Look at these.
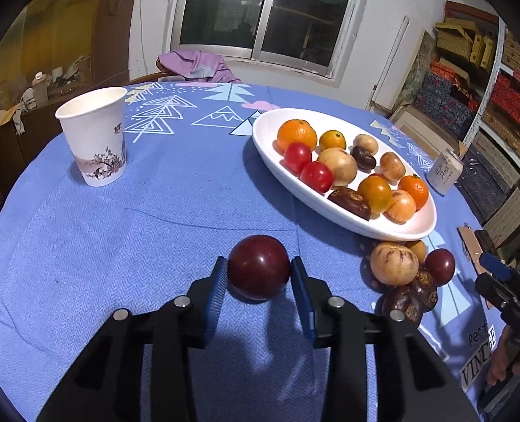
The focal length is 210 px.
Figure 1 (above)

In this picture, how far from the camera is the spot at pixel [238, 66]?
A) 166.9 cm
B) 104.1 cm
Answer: B) 104.1 cm
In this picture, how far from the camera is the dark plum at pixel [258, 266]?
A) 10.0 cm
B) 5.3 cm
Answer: A) 10.0 cm
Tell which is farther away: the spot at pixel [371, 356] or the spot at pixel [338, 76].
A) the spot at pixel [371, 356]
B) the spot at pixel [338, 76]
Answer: B) the spot at pixel [338, 76]
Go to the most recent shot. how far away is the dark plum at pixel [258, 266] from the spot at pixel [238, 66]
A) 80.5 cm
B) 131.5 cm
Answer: B) 131.5 cm
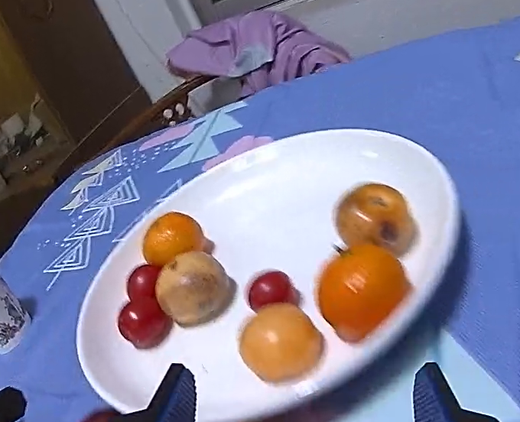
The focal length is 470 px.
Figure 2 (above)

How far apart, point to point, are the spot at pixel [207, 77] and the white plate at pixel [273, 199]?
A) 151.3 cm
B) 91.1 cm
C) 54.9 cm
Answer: B) 91.1 cm
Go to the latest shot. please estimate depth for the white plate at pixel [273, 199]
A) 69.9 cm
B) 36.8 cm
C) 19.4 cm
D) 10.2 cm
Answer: B) 36.8 cm
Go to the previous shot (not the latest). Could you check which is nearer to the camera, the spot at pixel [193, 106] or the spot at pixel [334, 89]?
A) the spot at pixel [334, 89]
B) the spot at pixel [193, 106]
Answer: B) the spot at pixel [193, 106]
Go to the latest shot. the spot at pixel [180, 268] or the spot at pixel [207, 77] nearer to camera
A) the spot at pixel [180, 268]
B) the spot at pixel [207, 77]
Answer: A) the spot at pixel [180, 268]
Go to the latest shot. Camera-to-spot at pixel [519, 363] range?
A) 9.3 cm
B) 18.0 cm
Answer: B) 18.0 cm
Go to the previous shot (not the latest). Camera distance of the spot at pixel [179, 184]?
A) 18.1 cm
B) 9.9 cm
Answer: A) 18.1 cm
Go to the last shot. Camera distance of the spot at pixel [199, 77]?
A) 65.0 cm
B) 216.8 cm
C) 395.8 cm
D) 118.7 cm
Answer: D) 118.7 cm
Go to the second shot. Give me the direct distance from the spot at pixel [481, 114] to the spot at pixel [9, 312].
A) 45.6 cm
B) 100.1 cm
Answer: A) 45.6 cm
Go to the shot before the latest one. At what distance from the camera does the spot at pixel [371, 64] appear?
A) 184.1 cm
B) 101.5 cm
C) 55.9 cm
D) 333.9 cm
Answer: B) 101.5 cm
